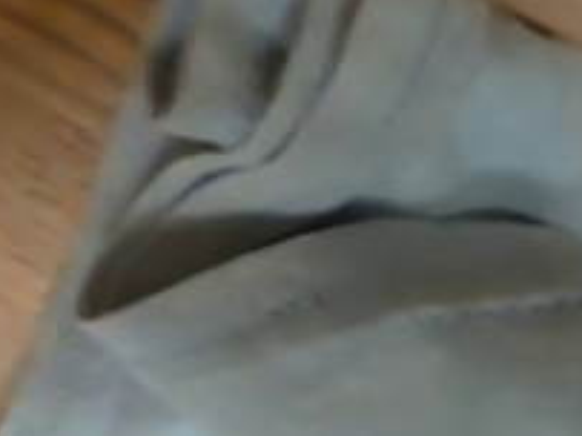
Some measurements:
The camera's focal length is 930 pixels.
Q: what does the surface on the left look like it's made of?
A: It looks like wood, with visible grain.
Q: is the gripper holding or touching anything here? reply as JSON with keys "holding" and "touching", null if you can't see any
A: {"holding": null, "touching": null}
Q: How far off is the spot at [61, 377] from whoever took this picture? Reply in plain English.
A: About 154 millimeters.
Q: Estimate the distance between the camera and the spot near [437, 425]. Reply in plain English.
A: It's about 144 millimeters away.
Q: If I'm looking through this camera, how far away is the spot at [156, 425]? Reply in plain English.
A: The spot at [156, 425] sits about 157 millimeters away.
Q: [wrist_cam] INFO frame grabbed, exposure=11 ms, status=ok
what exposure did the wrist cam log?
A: The log shows an exposure of 11 ms.
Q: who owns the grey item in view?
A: Can't tell from a photo.
